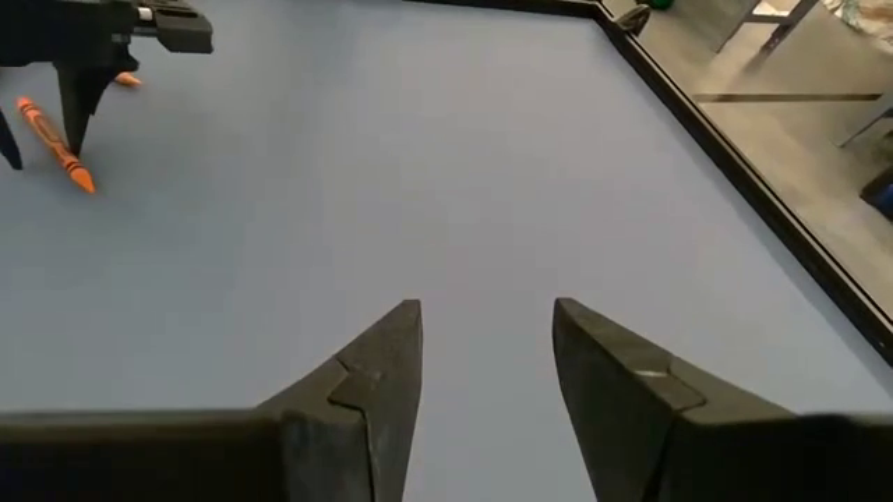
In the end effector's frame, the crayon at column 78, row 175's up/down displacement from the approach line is 0.2 centimetres up.
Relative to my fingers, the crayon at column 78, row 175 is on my left.
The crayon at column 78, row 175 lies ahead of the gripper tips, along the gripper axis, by 17.4 centimetres.
